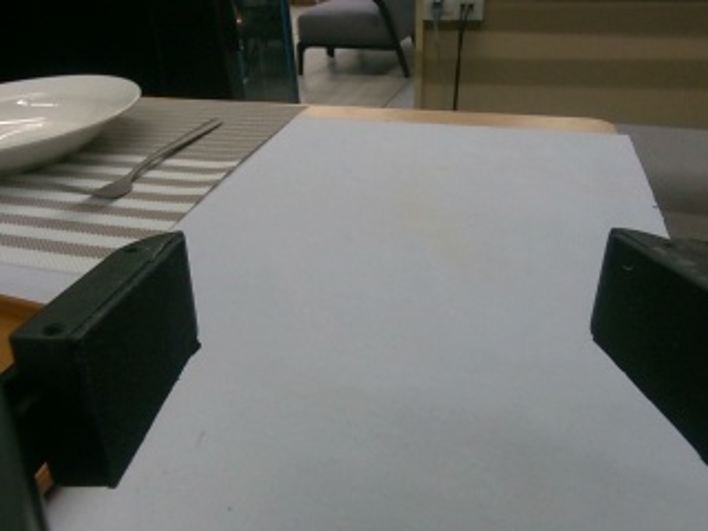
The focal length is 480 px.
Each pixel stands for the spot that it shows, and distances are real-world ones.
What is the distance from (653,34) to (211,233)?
1.46 metres

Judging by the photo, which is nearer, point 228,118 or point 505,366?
point 505,366

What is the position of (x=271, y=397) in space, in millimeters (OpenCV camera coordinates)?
(-31, 50, 183)

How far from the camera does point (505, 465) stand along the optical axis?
153 millimetres

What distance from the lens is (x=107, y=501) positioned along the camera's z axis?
0.502 ft

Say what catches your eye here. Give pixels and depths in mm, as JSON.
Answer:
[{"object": "fork", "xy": [153, 160], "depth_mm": 379}, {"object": "sheet", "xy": [423, 242], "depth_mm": 266}]

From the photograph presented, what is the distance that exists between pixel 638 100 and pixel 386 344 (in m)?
1.50

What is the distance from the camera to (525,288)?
0.23 m

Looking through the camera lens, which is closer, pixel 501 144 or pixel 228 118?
pixel 501 144

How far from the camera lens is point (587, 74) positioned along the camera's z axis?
137.0cm

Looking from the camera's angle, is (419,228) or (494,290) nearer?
(494,290)

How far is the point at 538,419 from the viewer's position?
16.6 cm

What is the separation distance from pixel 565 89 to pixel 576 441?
148.5cm

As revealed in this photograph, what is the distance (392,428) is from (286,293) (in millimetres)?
93

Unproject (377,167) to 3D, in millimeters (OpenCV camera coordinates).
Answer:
(17, -72, 354)

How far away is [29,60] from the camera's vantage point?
3.837ft

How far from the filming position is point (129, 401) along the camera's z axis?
0.242 ft

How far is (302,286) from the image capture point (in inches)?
9.43
